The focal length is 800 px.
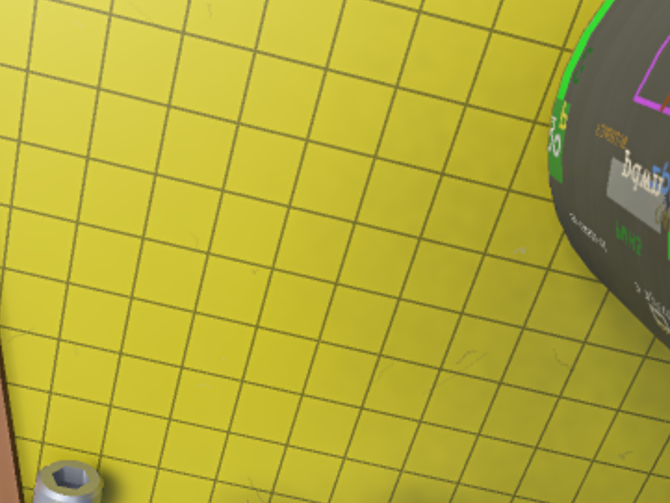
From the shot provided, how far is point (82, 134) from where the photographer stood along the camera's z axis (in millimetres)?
127

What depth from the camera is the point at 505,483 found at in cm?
15.5

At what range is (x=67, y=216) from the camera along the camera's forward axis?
13.1 cm

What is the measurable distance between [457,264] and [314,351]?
2.9 cm

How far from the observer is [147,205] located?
0.132 metres

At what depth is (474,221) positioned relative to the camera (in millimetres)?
137

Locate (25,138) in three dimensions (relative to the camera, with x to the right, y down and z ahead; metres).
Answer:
(-0.050, -0.018, 0.126)

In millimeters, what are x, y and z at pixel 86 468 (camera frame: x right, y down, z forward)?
(-47, 41, 145)

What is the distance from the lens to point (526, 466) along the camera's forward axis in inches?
6.05

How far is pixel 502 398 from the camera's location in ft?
0.487

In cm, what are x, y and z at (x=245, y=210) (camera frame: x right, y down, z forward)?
(-1.5, -0.7, 13.3)

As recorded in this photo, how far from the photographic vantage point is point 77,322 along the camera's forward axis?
5.42 inches

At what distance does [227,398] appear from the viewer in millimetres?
145
